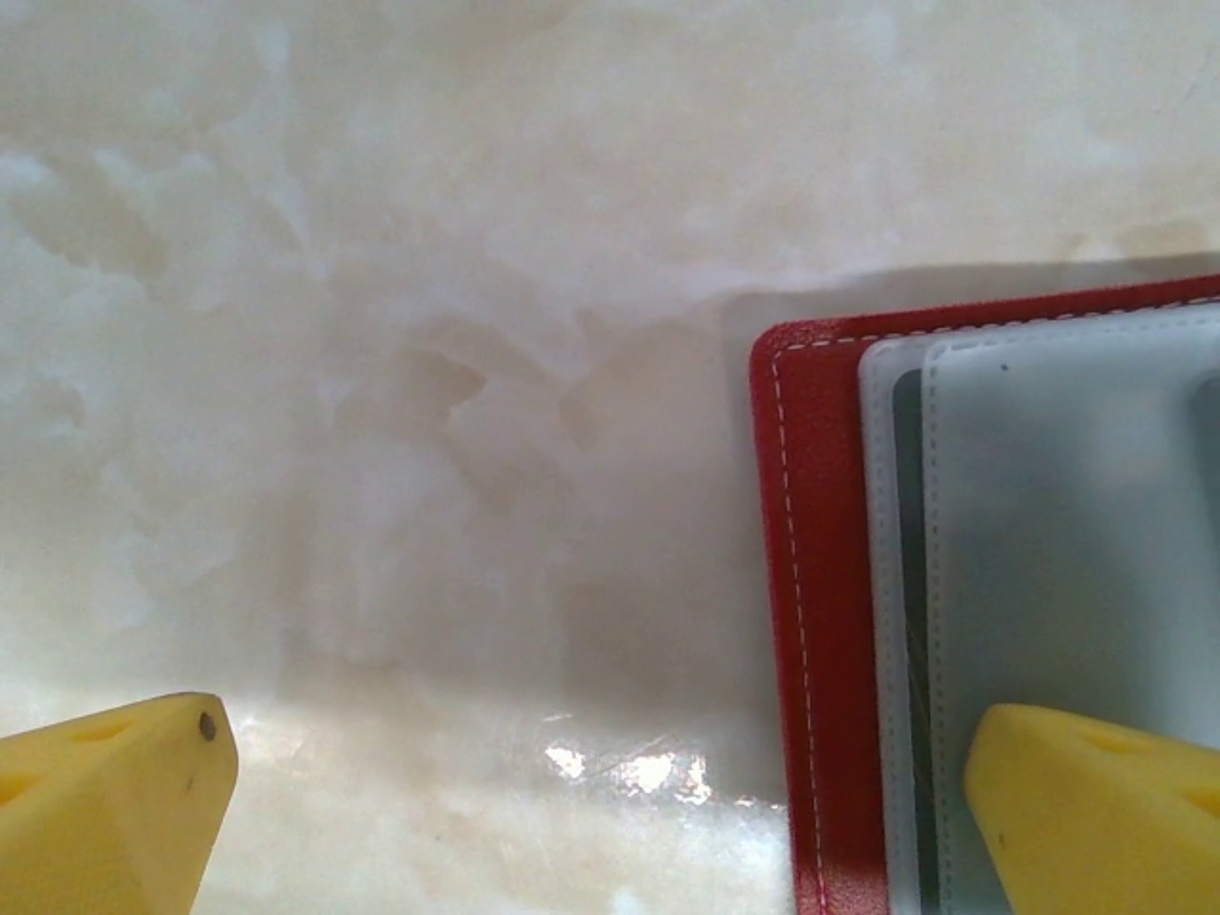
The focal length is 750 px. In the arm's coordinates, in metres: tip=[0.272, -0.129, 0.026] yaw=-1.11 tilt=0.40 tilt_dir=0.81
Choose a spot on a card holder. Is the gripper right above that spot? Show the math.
Card holder: pixel (1070, 429)
Where the gripper would land: (620, 687)
Error right in the image ≈ 0.054 m
Error up in the image ≈ 0.039 m
Image right, in the arm's axes = (cos(yaw), sin(yaw)) = (cos(-1.11), sin(-1.11)) = (0.445, -0.896)
Image up, in the arm's axes = (-sin(yaw), cos(yaw)) = (0.896, 0.445)
Move = error right · image right + error up · image up = 0.054 · (0.445, -0.896) + 0.039 · (0.896, 0.445) = (0.059, -0.031) m
Target = tip + move = (0.272, -0.129) + (0.059, -0.031) = (0.331, -0.160) m
Distance to move = √(0.059² + (-0.031)²) = 0.067 m
Lined up (within 0.02 m)? 0.067 ≥ 0.02, so no
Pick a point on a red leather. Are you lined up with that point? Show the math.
Red leather: pixel (807, 361)
Where the gripper would land: (620, 687)
Error right in the image ≈ 0.024 m
Error up in the image ≈ 0.047 m
Image right, in the arm's axes = (cos(yaw), sin(yaw)) = (cos(-1.11), sin(-1.11)) = (0.445, -0.896)
Image up, in the arm's axes = (-sin(yaw), cos(yaw)) = (0.896, 0.445)
Move = error right · image right + error up · image up = 0.024 · (0.445, -0.896) + 0.047 · (0.896, 0.445) = (0.053, -0.001) m
Target = tip + move = (0.272, -0.129) + (0.053, -0.001) = (0.325, -0.130) m
Distance to move = √(0.053² + (-0.001)²) = 0.053 m
Lined up (within 0.02 m)? 0.053 ≥ 0.02, so no
